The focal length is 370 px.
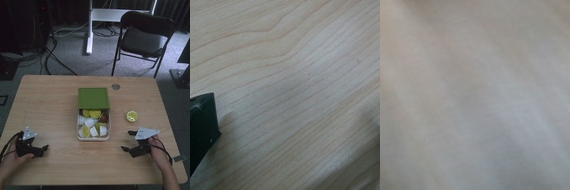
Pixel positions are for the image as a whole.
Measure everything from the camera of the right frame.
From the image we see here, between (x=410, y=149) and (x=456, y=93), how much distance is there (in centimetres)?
2.9

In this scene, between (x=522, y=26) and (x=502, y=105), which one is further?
(x=522, y=26)

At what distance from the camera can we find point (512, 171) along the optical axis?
0.428ft

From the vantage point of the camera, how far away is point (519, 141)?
13.7cm

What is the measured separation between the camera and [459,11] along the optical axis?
167mm

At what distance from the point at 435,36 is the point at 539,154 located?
65mm

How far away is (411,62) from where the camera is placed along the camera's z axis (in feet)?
0.492

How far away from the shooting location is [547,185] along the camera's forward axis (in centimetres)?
12.9

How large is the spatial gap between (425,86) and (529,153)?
4.6cm

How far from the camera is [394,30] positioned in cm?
15.8

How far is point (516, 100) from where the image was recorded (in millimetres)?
146

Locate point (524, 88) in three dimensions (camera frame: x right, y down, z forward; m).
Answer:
(0.019, -0.003, 0.149)

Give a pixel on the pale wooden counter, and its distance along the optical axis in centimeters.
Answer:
(486, 71), 15.1 centimeters

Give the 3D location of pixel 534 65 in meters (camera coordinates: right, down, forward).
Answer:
(0.024, -0.012, 0.155)

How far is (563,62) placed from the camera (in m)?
0.158
